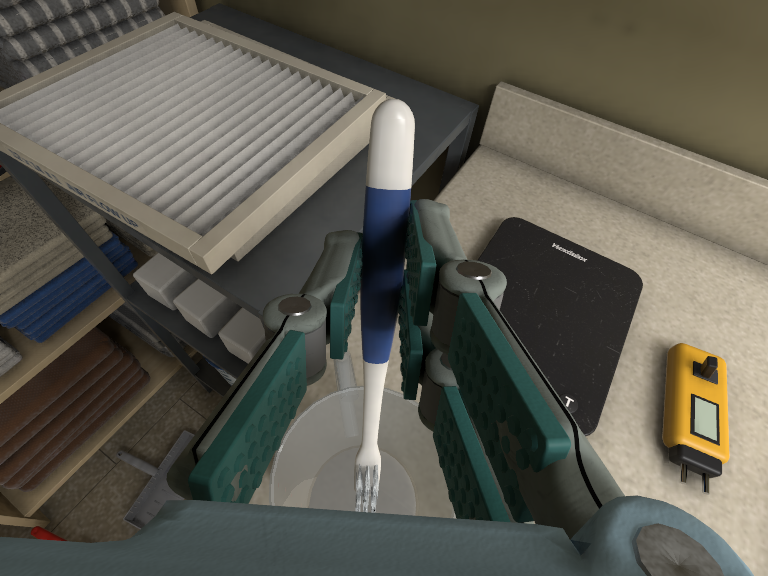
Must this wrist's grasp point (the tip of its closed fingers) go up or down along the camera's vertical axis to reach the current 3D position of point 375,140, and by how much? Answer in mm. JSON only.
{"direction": "up", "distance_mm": 41}

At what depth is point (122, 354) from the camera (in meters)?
1.03

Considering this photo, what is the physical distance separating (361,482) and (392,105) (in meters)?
0.17

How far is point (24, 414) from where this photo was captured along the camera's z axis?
87.7 cm

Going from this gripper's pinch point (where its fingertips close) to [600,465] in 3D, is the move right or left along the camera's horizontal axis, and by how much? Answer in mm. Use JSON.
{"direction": "right", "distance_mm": 29}

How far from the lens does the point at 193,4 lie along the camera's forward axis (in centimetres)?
73.0

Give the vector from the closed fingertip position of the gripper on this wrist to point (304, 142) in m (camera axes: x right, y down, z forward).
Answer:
(-0.087, -0.158, 0.315)

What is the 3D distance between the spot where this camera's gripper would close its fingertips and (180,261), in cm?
33.3

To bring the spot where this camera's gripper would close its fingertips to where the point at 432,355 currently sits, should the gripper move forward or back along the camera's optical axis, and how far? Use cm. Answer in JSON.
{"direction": "back", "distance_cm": 2.6}

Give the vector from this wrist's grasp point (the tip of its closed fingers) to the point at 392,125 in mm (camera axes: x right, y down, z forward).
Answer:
(3, -44, -15)

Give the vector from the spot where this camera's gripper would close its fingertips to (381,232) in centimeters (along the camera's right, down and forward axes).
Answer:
(0.0, -1.5, -0.1)

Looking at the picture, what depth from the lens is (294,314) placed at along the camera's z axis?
92 mm

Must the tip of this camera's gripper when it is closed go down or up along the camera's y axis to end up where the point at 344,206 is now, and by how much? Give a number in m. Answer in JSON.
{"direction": "up", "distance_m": 0.088}

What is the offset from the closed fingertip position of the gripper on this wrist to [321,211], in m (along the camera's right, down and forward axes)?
(-0.067, -0.081, 0.309)

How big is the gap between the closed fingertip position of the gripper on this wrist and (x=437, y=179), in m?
0.63

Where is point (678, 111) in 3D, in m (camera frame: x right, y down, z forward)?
(0.333, -0.199, 0.455)

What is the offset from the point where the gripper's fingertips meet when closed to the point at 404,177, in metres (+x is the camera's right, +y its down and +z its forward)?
(0.007, -0.031, -0.008)

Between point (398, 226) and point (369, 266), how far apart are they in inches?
0.68

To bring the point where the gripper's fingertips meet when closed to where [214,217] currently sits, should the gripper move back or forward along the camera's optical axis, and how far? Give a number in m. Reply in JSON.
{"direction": "forward", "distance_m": 0.246}
